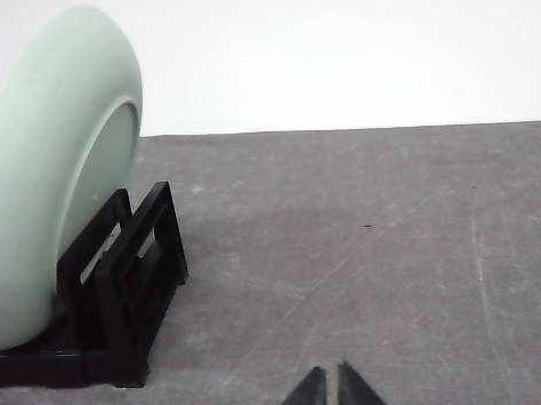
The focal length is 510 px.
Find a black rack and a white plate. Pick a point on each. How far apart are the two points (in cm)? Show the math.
Black rack: pixel (101, 338), depth ≈ 30.2 cm
White plate: pixel (50, 158), depth ≈ 22.2 cm
Difference across the image ≈ 9.0 cm
Depth difference = 30.2 - 22.2 = 8.0 cm
Distance = √(difference across the image² + depth difference²) = √(9.0² + 8.0²) = 12.0 cm
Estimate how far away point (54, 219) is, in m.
0.235
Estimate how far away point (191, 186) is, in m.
0.548
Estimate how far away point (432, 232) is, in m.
0.445
